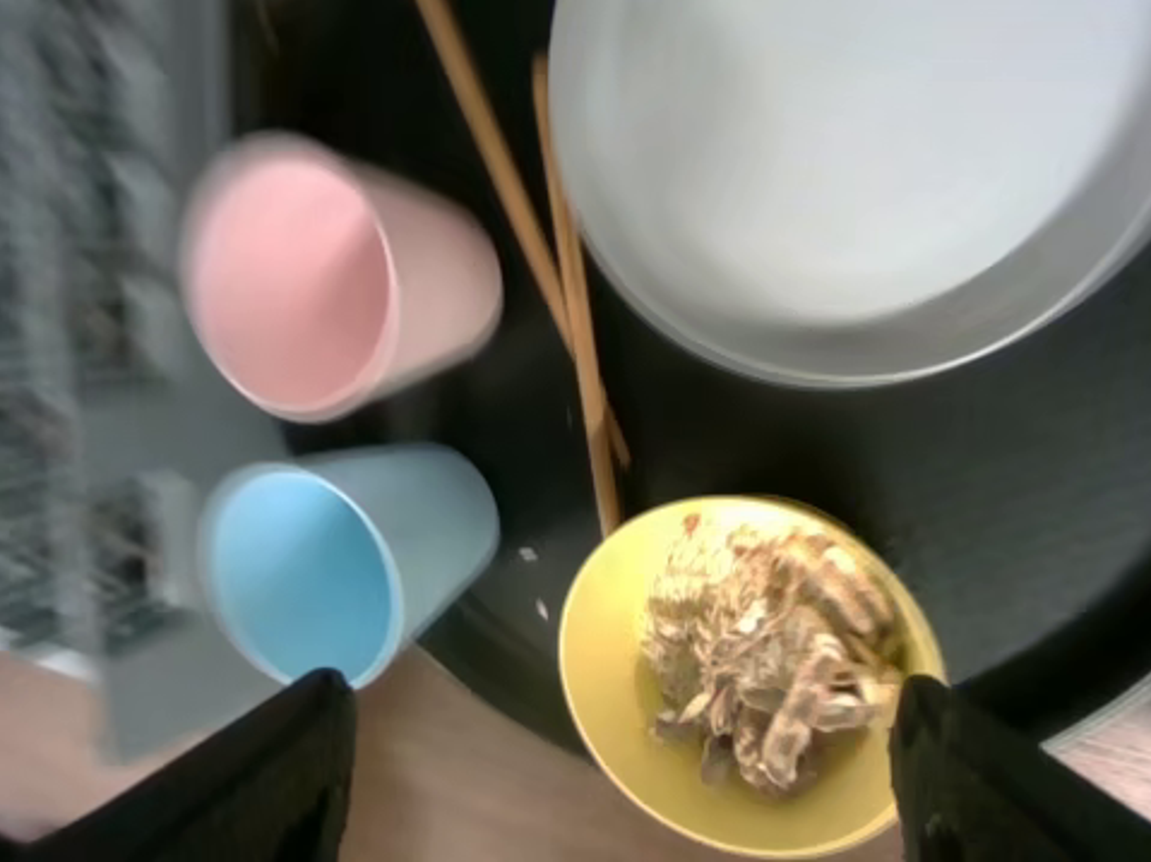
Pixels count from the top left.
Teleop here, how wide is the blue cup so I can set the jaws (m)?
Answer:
Approximately 0.100 m.
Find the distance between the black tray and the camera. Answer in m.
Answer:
Approximately 0.238 m.
